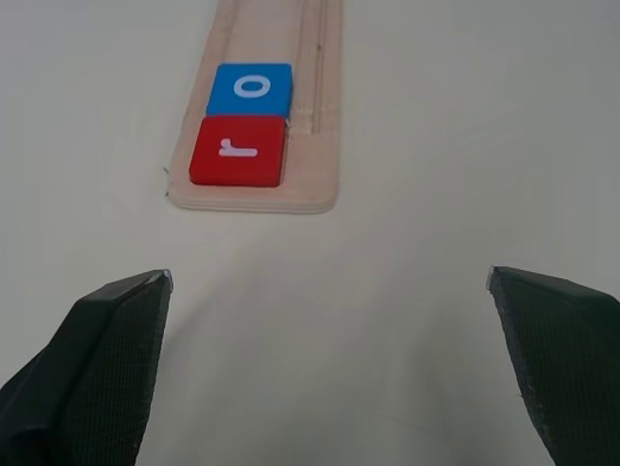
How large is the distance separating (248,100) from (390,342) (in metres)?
0.105

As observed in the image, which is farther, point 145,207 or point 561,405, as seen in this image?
point 145,207

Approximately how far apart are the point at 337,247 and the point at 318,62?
0.094 m

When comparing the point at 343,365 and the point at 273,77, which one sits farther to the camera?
the point at 273,77

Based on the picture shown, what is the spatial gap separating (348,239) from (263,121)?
56mm

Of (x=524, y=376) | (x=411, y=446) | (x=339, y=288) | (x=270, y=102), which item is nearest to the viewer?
(x=524, y=376)

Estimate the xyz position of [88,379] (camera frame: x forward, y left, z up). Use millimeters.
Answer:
(63, 31, -20)

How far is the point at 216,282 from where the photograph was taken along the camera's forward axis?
0.147m

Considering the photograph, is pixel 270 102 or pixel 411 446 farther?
pixel 270 102

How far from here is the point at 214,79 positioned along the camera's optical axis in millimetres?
200

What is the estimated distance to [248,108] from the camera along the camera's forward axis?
177 millimetres

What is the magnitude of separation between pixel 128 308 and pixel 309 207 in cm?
9.1

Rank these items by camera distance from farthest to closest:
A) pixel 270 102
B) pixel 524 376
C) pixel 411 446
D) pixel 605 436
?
pixel 270 102, pixel 411 446, pixel 524 376, pixel 605 436

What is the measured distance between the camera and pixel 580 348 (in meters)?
0.074

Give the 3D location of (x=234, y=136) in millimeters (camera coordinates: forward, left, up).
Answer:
(170, 27, 35)

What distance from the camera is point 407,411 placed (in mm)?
123

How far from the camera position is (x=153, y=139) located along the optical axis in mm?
185

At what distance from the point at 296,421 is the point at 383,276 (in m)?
0.051

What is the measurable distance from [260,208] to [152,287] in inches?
2.96

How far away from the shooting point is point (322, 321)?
138 mm

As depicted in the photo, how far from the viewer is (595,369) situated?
0.070m

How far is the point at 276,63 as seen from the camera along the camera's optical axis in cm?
20.5

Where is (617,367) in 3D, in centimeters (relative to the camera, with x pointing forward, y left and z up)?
(6.6, -4.3, -1.9)
